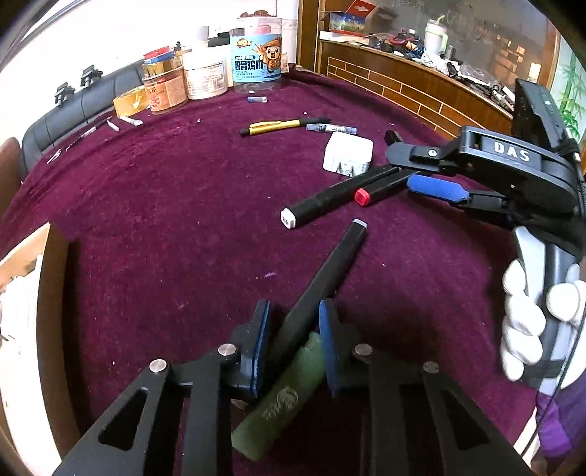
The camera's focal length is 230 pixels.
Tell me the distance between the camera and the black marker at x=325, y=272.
Approx. 14.1 centimetres.

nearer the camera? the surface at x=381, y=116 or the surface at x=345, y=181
The surface at x=345, y=181.

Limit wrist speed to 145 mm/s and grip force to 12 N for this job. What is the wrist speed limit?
145 mm/s

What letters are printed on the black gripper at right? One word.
DAS

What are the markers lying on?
A dark purple cloth

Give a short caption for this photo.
Gripper reaching for markers on cloth

